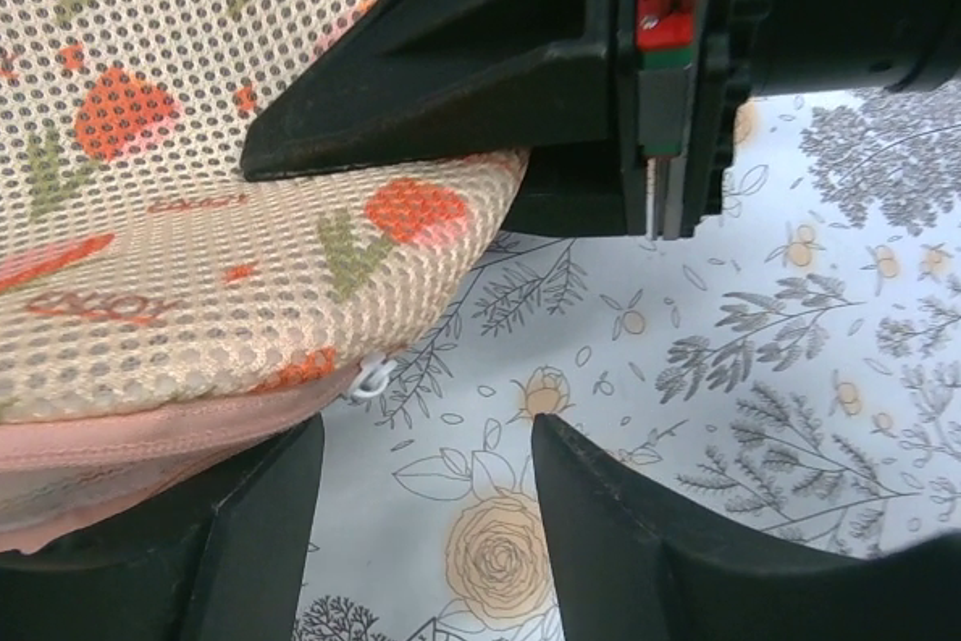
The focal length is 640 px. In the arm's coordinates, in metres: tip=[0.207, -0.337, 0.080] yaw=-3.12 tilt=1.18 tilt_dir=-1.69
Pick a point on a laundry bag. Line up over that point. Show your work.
Laundry bag: pixel (144, 312)
Going straight down, the gripper lands at: (373, 453)
Offset right in the image ≈ -0.057 m
Offset up in the image ≈ 0.006 m
Image right, in the arm's axes = (cos(yaw), sin(yaw)) = (cos(-3.12), sin(-3.12)) = (-1.000, -0.022)
Image up, in the arm's axes = (-sin(yaw), cos(yaw)) = (0.022, -1.000)
Move = offset right × image right + offset up × image up = -0.057 × (-1.000, -0.022) + 0.006 × (0.022, -1.000) = (0.057, -0.005) m
Target = tip + move = (0.207, -0.337) + (0.057, -0.005) = (0.264, -0.342) m
Distance to move = √(0.057² + (-0.005)²) = 0.057 m
Lined up to begin with (within 0.02 m)? 0.057 ≥ 0.02, so no
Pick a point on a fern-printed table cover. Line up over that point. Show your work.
Fern-printed table cover: pixel (764, 362)
Going straight down, the gripper lands at: (373, 453)
Offset right in the image ≈ 0.153 m
Offset up in the image ≈ 0.040 m
Image right, in the arm's axes = (cos(yaw), sin(yaw)) = (cos(-3.12), sin(-3.12)) = (-1.000, -0.022)
Image up, in the arm's axes = (-sin(yaw), cos(yaw)) = (0.022, -1.000)
Move = offset right × image right + offset up × image up = 0.153 × (-1.000, -0.022) + 0.040 × (0.022, -1.000) = (-0.152, -0.043) m
Target = tip + move = (0.207, -0.337) + (-0.152, -0.043) = (0.055, -0.380) m
Distance to move = √((-0.152)² + (-0.043)²) = 0.158 m
Lined up to begin with (within 0.02 m)? 0.158 ≥ 0.02, so no
